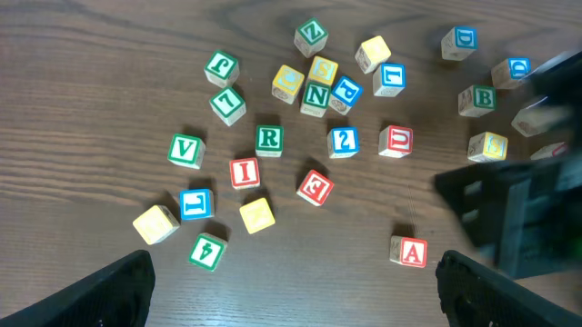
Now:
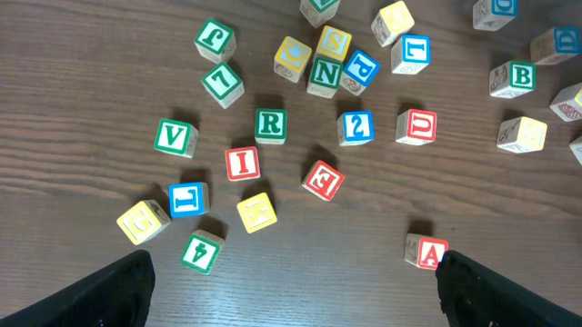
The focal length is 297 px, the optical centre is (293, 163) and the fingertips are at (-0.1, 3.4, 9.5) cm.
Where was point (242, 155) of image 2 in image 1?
[245, 165]
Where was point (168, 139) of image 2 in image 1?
[180, 151]
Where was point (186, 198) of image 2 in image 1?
[195, 202]
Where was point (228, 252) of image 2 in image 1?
[230, 254]
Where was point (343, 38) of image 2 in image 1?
[331, 66]
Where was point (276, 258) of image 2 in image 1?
[274, 258]
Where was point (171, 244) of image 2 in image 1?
[179, 246]
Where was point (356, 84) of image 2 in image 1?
[343, 105]
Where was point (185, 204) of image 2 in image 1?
[193, 208]
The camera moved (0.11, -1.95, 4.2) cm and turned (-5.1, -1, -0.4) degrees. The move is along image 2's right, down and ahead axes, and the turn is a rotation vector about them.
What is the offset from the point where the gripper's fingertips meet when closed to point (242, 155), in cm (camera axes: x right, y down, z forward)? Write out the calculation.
Match in image 1: (245, 165)
Lens distortion: small
Without the rotation = (245, 165) rotated by (5.1, 1, 0.4) degrees = (250, 138)
Parallax in y = 138 − 155 = -17 px
Pixels from centre = 138 − 163 = -25 px
Depth = (focal length × move down − pixels from centre × move ahead) ÷ parallax = (297 × (-1.95) − (-25) × 4.2) ÷ (-17) = (-579.15 − (-105)) ÷ (-17) = -474.15 ÷ (-17) = 27.9 cm
Right of the camera = (x − centre x) × depth ÷ focal length = (242 − 293) × 27.9 ÷ 297 = -4.8 cm
Down from the camera = (y − centre y) × depth ÷ focal length = (155 − 163) × 27.9 ÷ 297 = -0.8 cm
From the fingertips = (right, down, depth) − fingertips = (-4.8, -0.8, 27.9) − (-0.1, 3.4, 9.5) = (-4.7, -4.2, 18.4) cm
If I closed now, would that point be between the fingertips? no
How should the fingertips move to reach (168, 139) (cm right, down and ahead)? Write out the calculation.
Match in image 1: (180, 151)
Lens distortion: small
Without the rotation = (180, 151) rotated by (5.1, 1, 0.4) degrees = (185, 124)
Parallax in x = 185 − 168 = 17 px
Pixels from centre = 185 − 293 = -108 px
Depth = (focal length × move right − pixels from centre × move ahead) ÷ parallax = (297 × 0.11 − (-108) × 4.2) ÷ 17 = (32.67 − (-453.6)) ÷ 17 = 486.27 ÷ 17 = 28.6 cm
Right of the camera = (x − centre x) × depth ÷ focal length = (168 − 293) × 28.6 ÷ 297 = -12.0 cm
Down from the camera = (y − centre y) × depth ÷ focal length = (139 − 163) × 28.6 ÷ 297 = -2.3 cm
From the fingertips = (right, down, depth) − fingertips = (-12.0, -2.3, 28.6) − (-0.1, 3.4, 9.5) = (-11.9, -5.7, 19.1) cm
If I closed now, would that point be between the fingertips? no
